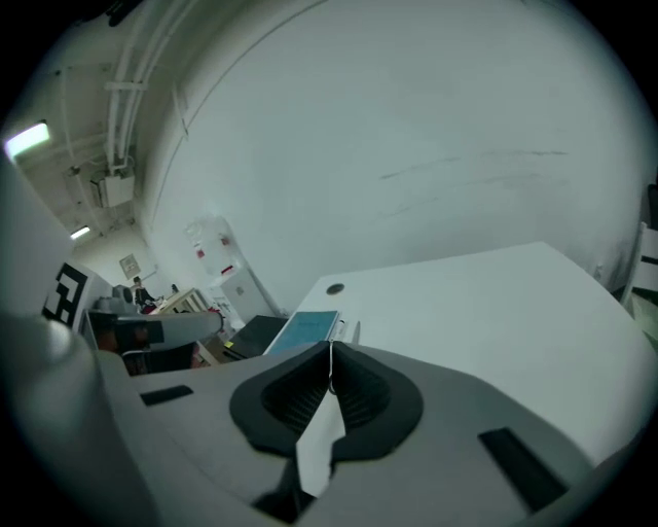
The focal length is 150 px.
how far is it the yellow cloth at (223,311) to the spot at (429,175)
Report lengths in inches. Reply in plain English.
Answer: I can't tell, because I don't see any yellow cloth.
What's the distance from my viewpoint to the notebook at (307,330), in inches? Reply in plain English.
Answer: 15.0 inches.
